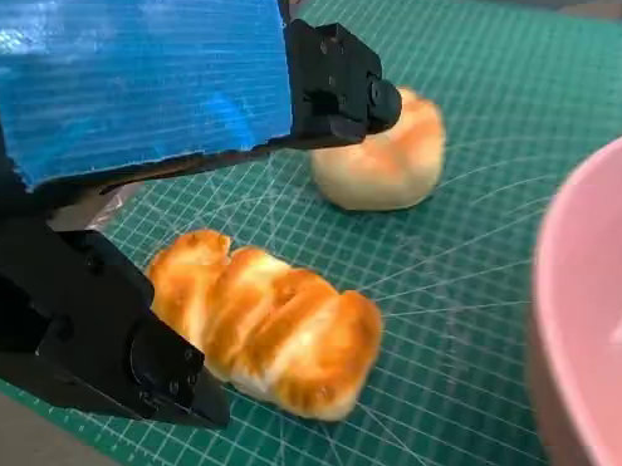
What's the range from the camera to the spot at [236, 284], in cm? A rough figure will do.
21 centimeters
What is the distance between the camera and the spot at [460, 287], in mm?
254 millimeters
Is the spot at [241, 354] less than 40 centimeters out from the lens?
yes
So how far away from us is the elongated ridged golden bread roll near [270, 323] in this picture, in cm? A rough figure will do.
20 centimeters
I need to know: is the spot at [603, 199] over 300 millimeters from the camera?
no
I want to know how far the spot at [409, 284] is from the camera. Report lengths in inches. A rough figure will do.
10 inches
